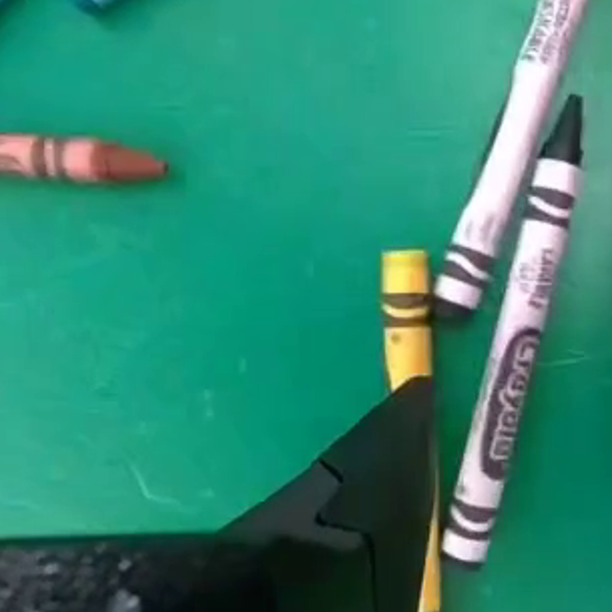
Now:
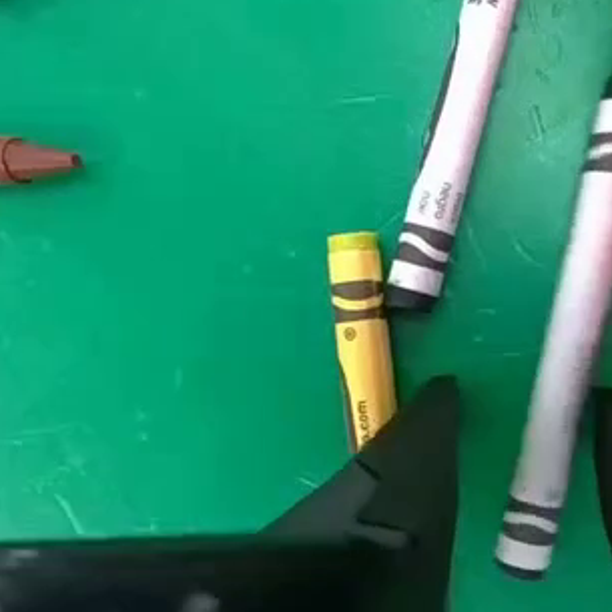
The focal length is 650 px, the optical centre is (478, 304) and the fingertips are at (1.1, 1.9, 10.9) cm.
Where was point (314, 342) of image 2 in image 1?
[364, 342]
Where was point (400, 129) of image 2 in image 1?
[459, 160]
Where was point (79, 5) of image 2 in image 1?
[177, 29]
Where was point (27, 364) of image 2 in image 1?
[106, 343]
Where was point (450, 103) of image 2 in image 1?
[499, 144]
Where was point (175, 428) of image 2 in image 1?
[238, 408]
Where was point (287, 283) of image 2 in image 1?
[346, 288]
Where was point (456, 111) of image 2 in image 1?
[504, 151]
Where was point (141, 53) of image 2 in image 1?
[229, 77]
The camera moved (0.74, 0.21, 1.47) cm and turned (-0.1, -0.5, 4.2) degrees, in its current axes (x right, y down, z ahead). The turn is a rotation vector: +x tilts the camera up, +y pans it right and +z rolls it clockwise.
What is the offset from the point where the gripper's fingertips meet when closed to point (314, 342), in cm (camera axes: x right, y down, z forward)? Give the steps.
Match in image 1: (364, 342)
Lens distortion: small
Without the rotation = (364, 342) rotated by (0.1, 0.5, -4.2) degrees = (373, 349)
Disparity in x = 373 − 314 = 59 px
Pixels from centre = 373 − 478 = -105 px
Depth = (focal length × move right − pixels from centre × move ahead) ÷ disparity = (650 × 0.74 − (-105) × 1.47) ÷ 59 = (481 − (-154.35)) ÷ 59 = 635.35 ÷ 59 = 10.8 cm
Right of the camera = (x − centre x) × depth ÷ focal length = (314 − 478) × 10.8 ÷ 650 = -2.7 cm
Down from the camera = (y − centre y) × depth ÷ focal length = (342 − 304) × 10.8 ÷ 650 = 0.6 cm
From the fingertips = (right, down, depth) − fingertips = (-2.7, 0.6, 10.8) − (1.1, 1.9, 10.9) = (-3.8, -1.3, -0.1) cm
Would closing now pinch that exact spot? maybe
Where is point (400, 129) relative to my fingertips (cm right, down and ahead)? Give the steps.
Match in image 1: (459, 160)
Lens distortion: small
Without the rotation = (459, 160) rotated by (0.1, 0.5, -4.2) degrees = (454, 160)
Disparity in x = 454 − 400 = 54 px
Pixels from centre = 454 − 478 = -24 px
Depth = (focal length × move right − pixels from centre × move ahead) ÷ disparity = (650 × 0.74 − (-24) × 1.47) ÷ 54 = (481 − (-35.28)) ÷ 54 = 516.28 ÷ 54 = 9.6 cm
Right of the camera = (x − centre x) × depth ÷ focal length = (400 − 478) × 9.6 ÷ 650 = -1.2 cm
Down from the camera = (y − centre y) × depth ÷ focal length = (129 − 304) × 9.6 ÷ 650 = -2.6 cm
From the fingertips = (right, down, depth) − fingertips = (-1.2, -2.6, 9.6) − (1.1, 1.9, 10.9) = (-2.3, -4.5, -1.3) cm
Would closing now pinch that exact spot? no
